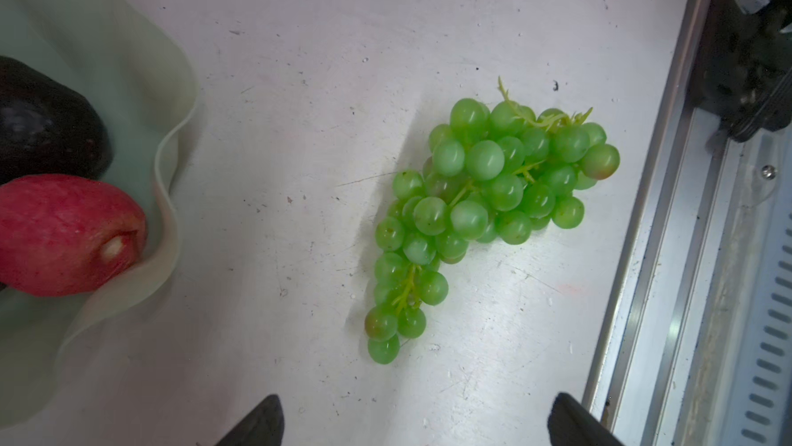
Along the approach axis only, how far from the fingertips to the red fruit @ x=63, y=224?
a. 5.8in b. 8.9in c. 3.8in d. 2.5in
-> d. 2.5in
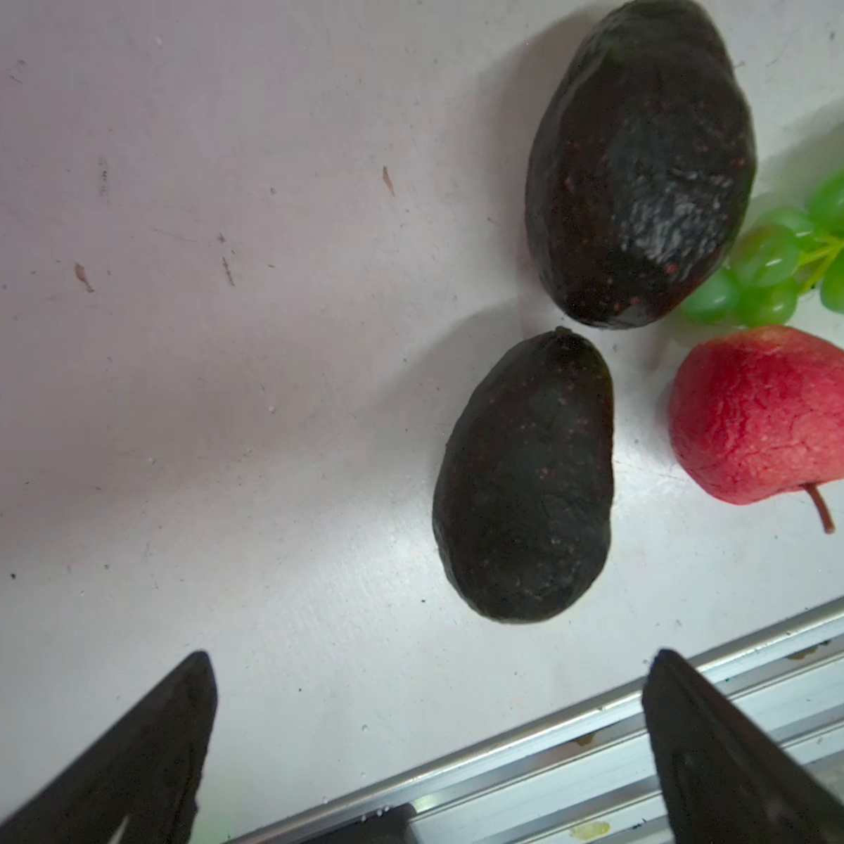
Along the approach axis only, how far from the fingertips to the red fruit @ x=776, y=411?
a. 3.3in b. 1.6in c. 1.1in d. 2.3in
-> d. 2.3in
